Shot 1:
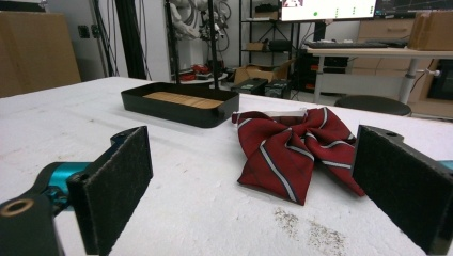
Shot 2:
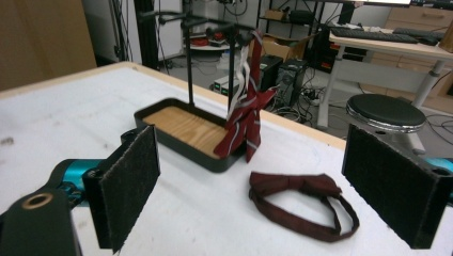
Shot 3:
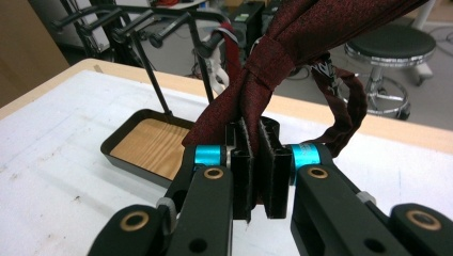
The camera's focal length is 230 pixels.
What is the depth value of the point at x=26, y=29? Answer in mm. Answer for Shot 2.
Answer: 1486
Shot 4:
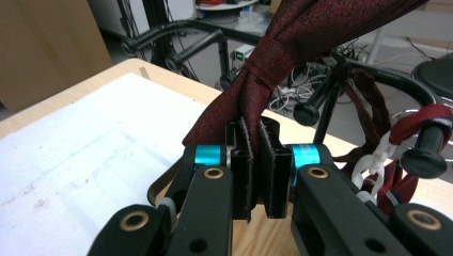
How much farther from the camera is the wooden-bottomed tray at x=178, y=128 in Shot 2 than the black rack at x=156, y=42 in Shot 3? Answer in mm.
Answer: 230
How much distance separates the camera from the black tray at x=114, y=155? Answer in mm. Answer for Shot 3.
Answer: 340
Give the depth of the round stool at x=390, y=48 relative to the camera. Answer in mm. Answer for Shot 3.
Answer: 898
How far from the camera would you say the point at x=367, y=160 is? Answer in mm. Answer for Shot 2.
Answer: 86
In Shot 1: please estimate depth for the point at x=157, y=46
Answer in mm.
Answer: 2385
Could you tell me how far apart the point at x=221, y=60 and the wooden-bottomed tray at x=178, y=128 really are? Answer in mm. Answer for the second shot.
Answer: 2472
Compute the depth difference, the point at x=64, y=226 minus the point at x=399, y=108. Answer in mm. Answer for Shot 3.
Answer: -790
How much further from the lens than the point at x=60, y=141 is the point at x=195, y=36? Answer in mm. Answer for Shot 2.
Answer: 2459
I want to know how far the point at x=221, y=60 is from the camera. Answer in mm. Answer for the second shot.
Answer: 2752
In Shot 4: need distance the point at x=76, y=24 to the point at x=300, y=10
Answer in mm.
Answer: 1882
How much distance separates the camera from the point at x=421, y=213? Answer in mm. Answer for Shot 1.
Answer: 66
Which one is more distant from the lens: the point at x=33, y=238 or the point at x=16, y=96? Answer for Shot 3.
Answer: point at x=16, y=96
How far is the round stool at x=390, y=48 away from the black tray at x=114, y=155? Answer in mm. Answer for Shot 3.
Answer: 1038
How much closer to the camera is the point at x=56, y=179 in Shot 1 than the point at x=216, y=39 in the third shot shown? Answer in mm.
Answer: 104
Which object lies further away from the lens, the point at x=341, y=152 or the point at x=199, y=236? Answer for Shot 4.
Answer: point at x=341, y=152
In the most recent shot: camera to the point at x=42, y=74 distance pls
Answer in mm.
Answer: 1520
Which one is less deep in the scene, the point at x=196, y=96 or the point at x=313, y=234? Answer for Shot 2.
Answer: point at x=313, y=234
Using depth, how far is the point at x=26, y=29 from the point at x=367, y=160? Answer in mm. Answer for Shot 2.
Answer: 2043
